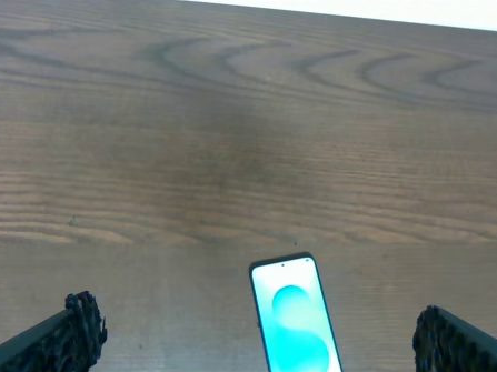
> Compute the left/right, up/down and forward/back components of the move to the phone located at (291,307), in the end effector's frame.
Right by 1.4 in, down by 7.9 in, forward by 8.9 in.
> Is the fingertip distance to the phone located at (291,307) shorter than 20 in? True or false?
True.
